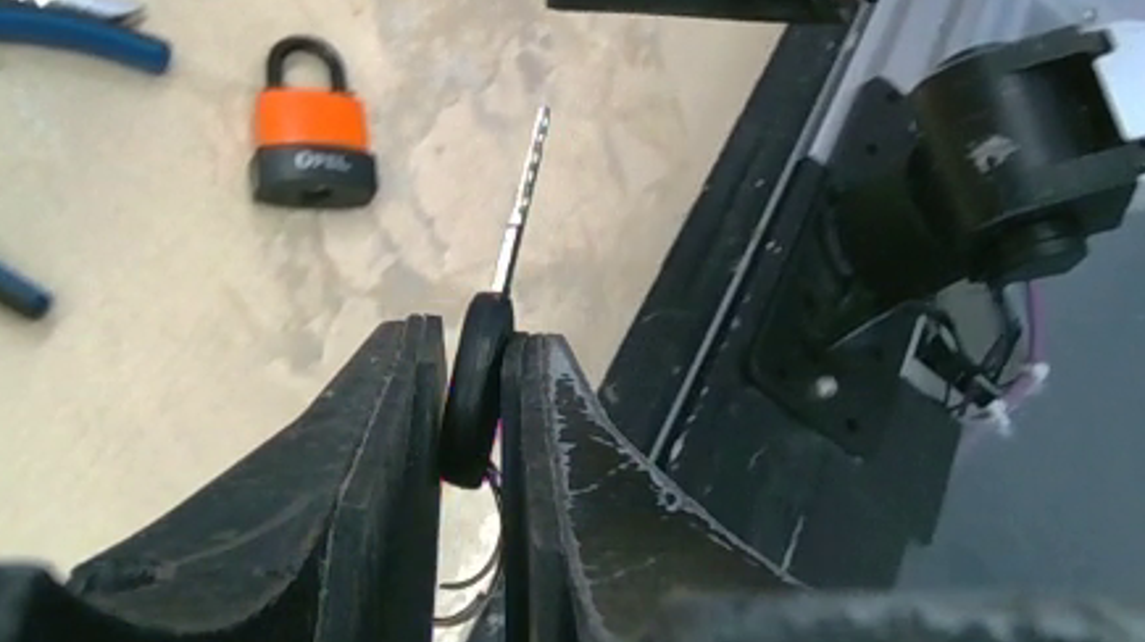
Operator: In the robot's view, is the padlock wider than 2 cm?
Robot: yes
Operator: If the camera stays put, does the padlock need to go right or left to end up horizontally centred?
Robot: right
